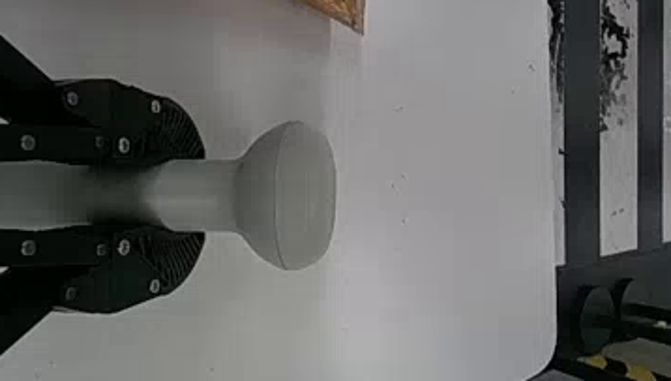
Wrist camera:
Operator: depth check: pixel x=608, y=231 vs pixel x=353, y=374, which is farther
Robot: Pixel x=608, y=231 is further.
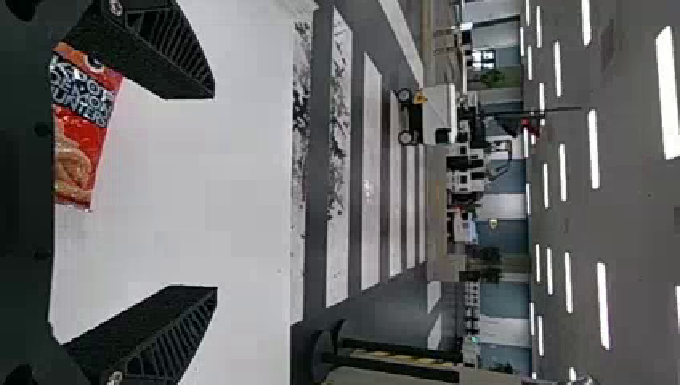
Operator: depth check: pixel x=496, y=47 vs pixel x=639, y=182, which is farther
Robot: Pixel x=496, y=47 is further.
